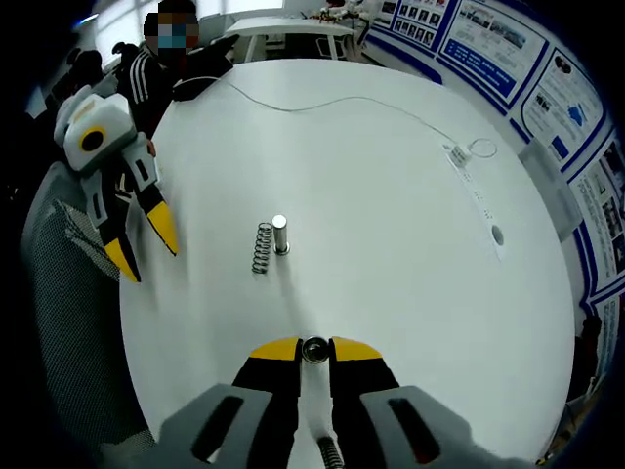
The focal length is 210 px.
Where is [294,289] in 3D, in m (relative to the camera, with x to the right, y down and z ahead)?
(-0.022, 0.049, 0.200)

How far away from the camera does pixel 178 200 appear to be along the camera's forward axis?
22.4 centimetres

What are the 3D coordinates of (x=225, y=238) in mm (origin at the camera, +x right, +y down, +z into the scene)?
(-101, -2, 212)

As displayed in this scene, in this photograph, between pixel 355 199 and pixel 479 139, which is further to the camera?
pixel 479 139

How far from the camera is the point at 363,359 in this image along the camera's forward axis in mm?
76

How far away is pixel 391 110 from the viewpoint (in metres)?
0.371

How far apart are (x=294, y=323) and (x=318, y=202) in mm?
140

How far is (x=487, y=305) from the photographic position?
215mm

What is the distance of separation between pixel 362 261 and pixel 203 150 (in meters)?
0.281

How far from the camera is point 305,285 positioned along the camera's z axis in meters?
0.203

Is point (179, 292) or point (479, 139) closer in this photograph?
point (179, 292)

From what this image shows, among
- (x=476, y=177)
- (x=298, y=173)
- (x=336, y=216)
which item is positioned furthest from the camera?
(x=476, y=177)

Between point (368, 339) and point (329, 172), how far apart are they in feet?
0.691

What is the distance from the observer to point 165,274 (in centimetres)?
18.5

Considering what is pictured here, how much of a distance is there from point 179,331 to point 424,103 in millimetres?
725

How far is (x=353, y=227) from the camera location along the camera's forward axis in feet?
0.775

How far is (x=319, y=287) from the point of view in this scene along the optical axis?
20.4cm
